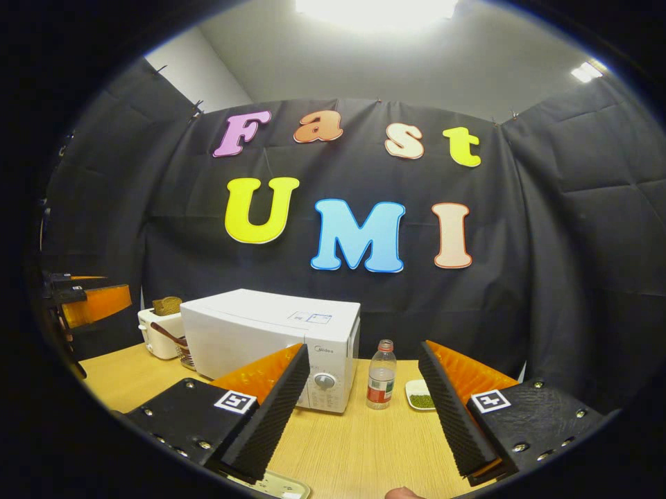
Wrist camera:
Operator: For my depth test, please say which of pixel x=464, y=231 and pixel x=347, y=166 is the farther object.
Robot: Comparing pixel x=347, y=166 and pixel x=464, y=231, the more distant object is pixel x=347, y=166.
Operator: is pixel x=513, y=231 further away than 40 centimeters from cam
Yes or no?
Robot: Yes.
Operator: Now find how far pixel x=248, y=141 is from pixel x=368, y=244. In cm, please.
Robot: Measured point to point, pixel x=368, y=244 and pixel x=248, y=141 are 83.7 centimeters apart.
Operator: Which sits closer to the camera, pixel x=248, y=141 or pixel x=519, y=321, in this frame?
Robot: Between pixel x=519, y=321 and pixel x=248, y=141, the nearer to the camera turns out to be pixel x=519, y=321.
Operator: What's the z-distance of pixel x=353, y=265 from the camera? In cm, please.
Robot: The estimated depth of pixel x=353, y=265 from the camera is 82.5 centimeters.
